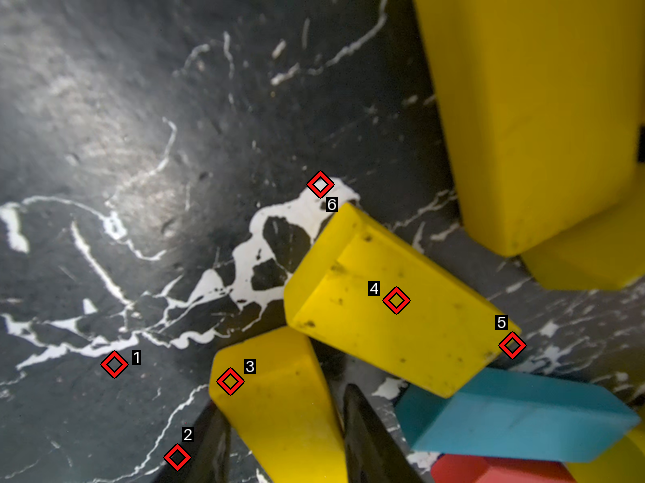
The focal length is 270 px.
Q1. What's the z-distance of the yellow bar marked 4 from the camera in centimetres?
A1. 6.6 cm.

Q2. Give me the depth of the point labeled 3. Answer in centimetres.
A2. 7.1 cm.

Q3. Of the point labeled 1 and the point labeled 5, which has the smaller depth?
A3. The point labeled 1.

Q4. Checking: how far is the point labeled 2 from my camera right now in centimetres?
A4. 5.8 cm.

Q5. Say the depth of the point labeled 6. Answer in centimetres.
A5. 6.7 cm.

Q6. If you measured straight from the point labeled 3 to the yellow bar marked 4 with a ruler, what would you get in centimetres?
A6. 4.8 cm.

